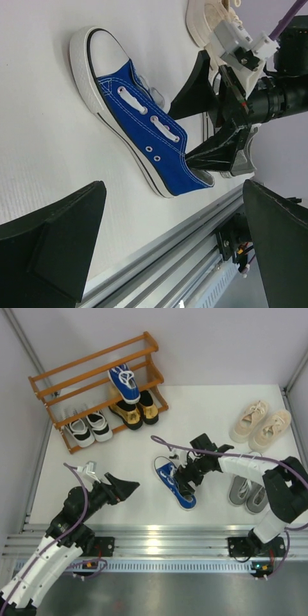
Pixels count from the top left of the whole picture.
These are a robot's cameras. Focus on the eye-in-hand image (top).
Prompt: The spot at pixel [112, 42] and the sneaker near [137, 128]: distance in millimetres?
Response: 104

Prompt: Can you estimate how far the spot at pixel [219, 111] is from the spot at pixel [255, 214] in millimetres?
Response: 239

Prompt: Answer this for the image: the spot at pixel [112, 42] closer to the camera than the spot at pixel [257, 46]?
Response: nope

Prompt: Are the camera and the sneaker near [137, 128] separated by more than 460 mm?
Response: nope

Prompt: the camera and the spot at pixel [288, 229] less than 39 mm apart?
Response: nope

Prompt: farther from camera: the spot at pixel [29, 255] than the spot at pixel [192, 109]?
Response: nope

